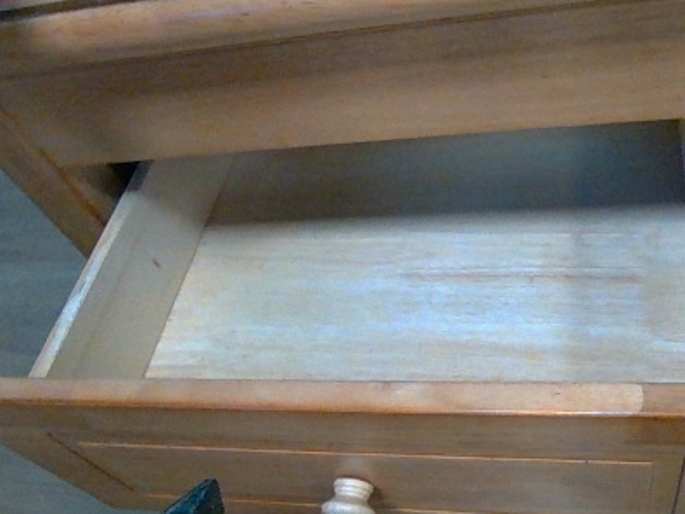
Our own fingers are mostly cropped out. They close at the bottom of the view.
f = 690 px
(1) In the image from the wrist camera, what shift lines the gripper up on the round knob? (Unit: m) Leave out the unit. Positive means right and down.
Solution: (-0.049, 0.149)
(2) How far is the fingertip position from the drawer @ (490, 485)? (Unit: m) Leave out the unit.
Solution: 0.207
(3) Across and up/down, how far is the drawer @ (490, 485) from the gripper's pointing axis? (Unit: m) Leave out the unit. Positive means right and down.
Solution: (0.015, 0.135)
